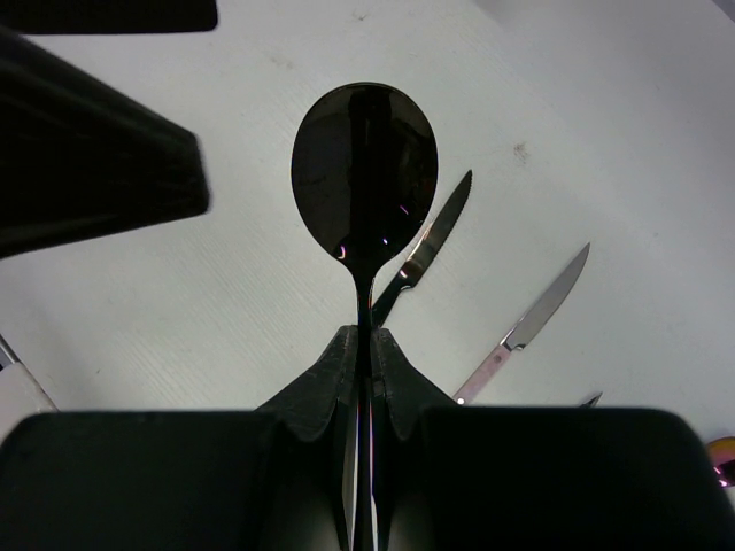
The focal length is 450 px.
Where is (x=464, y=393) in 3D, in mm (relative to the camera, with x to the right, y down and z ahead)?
(82, 97, 366)

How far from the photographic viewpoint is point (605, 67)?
0.42 m

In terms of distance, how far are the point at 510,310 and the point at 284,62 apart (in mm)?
297

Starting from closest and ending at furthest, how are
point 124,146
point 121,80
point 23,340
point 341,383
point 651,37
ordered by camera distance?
1. point 124,146
2. point 341,383
3. point 23,340
4. point 121,80
5. point 651,37

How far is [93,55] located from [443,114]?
318 millimetres

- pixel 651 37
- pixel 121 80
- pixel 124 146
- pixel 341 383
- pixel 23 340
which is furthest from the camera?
pixel 651 37

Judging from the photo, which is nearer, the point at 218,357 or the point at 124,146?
the point at 124,146

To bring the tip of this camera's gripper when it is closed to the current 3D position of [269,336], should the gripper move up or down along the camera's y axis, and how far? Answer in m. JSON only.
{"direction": "down", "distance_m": 0.031}

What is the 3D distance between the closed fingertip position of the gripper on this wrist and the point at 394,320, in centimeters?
23.0

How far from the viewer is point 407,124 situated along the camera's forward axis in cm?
11.1

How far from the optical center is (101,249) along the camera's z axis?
1.230 ft

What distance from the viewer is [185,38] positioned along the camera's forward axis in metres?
0.41

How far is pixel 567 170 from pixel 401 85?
168 mm

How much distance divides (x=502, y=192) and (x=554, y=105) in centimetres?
10.0

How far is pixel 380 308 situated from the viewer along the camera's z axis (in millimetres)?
375

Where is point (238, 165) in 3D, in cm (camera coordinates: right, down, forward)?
(-10.8, -9.3, 39.0)

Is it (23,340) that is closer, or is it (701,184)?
(23,340)

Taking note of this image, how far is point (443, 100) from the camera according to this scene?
16.07 inches

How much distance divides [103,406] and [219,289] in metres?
0.13

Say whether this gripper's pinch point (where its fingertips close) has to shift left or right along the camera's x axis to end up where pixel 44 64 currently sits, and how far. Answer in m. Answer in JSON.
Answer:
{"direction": "left", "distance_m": 0.039}

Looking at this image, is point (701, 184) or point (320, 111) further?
point (701, 184)

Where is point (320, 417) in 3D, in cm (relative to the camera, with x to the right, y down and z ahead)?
(-0.7, 2.4, 7.4)

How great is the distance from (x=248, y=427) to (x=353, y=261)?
0.10 m

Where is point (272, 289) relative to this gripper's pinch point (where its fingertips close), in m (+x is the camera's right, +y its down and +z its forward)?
(-0.075, -0.007, 0.227)

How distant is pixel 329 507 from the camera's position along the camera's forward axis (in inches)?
2.34

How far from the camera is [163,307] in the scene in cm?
37.0

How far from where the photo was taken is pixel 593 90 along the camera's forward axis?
41.7 centimetres
